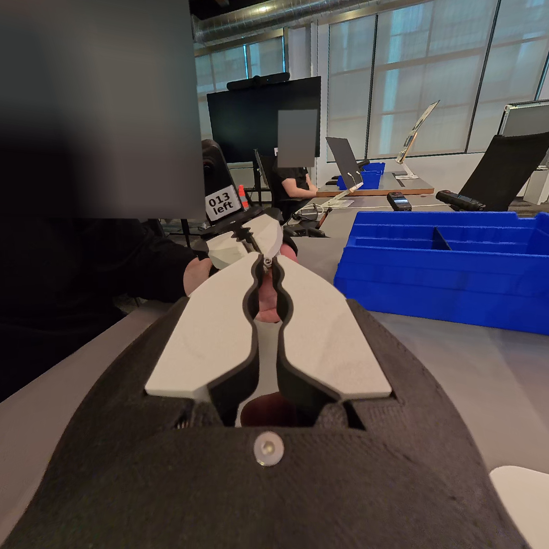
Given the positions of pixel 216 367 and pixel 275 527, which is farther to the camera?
pixel 216 367

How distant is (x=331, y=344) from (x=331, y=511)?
1.58 inches

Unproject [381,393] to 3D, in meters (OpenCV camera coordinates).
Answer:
(0.027, 0.030, 0.066)

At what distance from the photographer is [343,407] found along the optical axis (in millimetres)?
63

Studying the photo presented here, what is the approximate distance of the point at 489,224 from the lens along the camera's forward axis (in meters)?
0.436

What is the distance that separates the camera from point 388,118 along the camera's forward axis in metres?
4.298

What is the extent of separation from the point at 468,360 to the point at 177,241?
11.704 feet

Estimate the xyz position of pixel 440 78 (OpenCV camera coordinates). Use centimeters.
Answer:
(253.9, -300.5, 391.4)

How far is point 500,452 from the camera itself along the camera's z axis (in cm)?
19.6

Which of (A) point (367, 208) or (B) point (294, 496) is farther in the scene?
(A) point (367, 208)

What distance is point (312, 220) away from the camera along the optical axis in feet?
4.056

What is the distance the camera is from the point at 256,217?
24.9cm

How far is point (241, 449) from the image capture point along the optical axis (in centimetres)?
5.0

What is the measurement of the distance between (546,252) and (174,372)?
21.03 inches

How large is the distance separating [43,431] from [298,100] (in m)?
4.068

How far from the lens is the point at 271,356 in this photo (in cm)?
29.9

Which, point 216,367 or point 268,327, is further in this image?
point 268,327

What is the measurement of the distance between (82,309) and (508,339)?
0.551 metres

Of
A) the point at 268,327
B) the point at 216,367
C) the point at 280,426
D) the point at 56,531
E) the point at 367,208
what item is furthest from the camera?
the point at 367,208

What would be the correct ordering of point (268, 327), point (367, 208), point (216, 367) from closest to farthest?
point (216, 367)
point (268, 327)
point (367, 208)

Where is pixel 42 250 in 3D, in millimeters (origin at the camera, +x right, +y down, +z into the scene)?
(-279, -29, 297)

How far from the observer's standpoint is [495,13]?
3.470m

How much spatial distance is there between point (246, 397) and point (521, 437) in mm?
256
